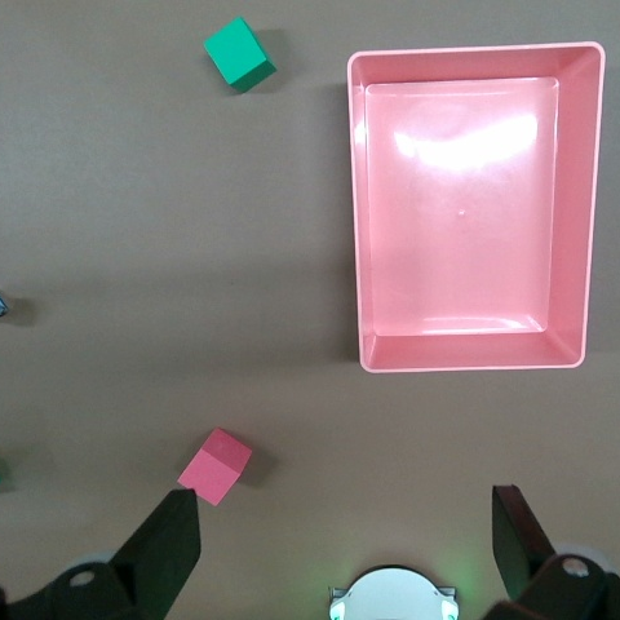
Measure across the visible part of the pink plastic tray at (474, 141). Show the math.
Real size: about 32.4 cm
Opposite edges: (475, 48), (488, 367)
Apparent size = sqrt((488 - 475)^2 + (367 - 48)^2) = 319 px
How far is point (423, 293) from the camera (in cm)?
62.0
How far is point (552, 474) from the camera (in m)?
0.68
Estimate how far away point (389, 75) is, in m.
0.53
